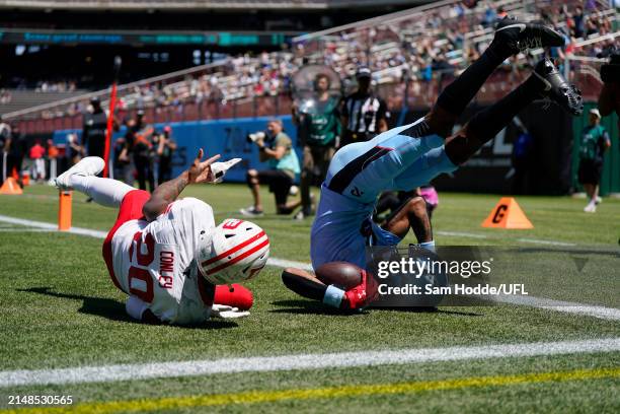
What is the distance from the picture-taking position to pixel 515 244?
9.93m

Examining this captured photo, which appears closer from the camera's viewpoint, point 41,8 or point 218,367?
point 218,367

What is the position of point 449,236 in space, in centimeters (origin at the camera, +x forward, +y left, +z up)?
(1066, -158, -34)

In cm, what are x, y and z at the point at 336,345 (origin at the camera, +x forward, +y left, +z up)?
(427, -12, -63)

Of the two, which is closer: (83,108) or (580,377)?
(580,377)

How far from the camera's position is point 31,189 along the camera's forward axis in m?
27.4

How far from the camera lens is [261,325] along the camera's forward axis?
485 cm

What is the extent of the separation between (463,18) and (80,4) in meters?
38.2

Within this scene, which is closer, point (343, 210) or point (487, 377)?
point (487, 377)

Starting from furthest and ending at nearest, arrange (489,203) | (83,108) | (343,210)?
(83,108) > (489,203) > (343,210)

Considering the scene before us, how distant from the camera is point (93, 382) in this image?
3.46m

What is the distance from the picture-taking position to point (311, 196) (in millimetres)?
14406

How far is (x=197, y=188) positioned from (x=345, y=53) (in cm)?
699

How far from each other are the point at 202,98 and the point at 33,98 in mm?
28379

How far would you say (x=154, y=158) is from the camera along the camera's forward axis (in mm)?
24375

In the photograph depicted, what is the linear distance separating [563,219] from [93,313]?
1044cm

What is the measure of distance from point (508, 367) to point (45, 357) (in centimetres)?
191

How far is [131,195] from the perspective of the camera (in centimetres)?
573

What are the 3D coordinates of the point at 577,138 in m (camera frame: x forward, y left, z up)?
(22.38, -6.39, 1.63)

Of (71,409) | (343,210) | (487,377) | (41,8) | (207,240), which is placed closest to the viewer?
(71,409)

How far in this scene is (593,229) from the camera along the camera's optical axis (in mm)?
12227

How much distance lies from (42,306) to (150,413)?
100 inches

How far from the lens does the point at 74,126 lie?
43.4 metres
